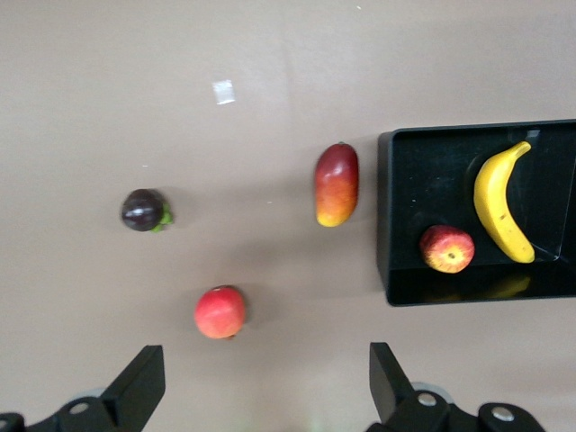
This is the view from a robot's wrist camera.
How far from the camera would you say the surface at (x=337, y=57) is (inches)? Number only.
18.9
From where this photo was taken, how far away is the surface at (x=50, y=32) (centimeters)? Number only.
47.1
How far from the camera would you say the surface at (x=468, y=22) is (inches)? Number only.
18.4
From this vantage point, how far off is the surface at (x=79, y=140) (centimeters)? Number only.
51.2
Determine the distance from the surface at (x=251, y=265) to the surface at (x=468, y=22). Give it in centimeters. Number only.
46.9
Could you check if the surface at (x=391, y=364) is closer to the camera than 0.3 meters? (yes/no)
yes
